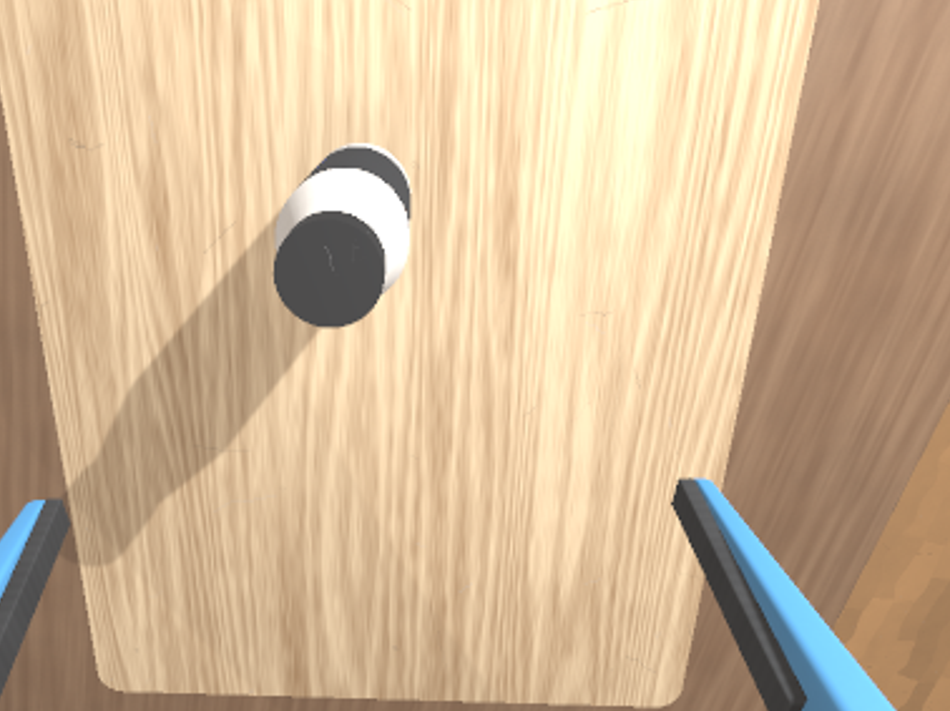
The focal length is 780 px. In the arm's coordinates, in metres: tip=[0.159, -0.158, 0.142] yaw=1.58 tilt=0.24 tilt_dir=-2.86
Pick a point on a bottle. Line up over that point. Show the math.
Bottle: pixel (338, 244)
Where the gripper would land: (396, 263)
Offset right in the picture ≈ -0.015 m
Offset up in the picture ≈ 0.012 m
Picture right, in the arm's axes = (cos(yaw), sin(yaw)) = (cos(1.58), sin(1.58)) = (-0.009, 1.000)
Picture up, in the arm's axes = (-sin(yaw), cos(yaw)) = (-1.000, -0.009)
Move = offset right · picture right + offset up · picture up = -0.015 · (-0.009, 1.000) + 0.012 · (-1.000, -0.009) = (-0.012, -0.015) m
New position = tip + move = (0.159, -0.158) + (-0.012, -0.015) = (0.147, -0.173) m
Distance to move = √((-0.012)² + (-0.015)²) = 0.019 m
Lined up already (within 0.02 m)? 0.019 < 0.02, so yes
